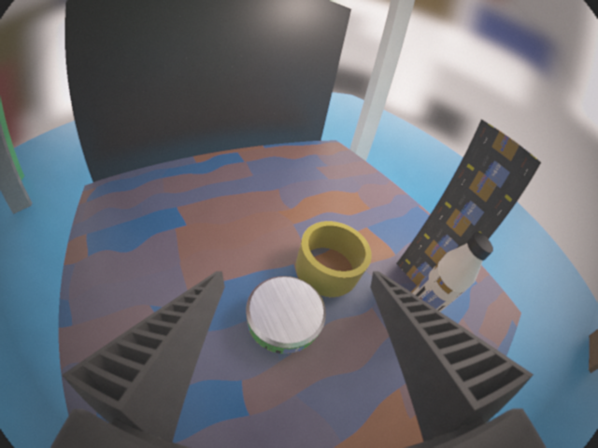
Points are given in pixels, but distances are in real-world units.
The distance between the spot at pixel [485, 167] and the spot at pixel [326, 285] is 23.2 cm.
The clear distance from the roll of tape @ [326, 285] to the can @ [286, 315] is 1.2 cm.
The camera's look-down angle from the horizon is 43 degrees.
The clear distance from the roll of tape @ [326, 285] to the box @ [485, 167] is 7.2 cm.
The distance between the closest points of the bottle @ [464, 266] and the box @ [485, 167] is 0.8 cm.
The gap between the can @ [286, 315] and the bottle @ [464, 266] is 12.4 cm.
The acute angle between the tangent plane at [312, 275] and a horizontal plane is 90 degrees.
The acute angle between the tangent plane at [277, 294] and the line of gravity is 90 degrees.
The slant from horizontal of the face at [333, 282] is 90 degrees.
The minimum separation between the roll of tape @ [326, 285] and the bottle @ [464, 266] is 7.5 cm.
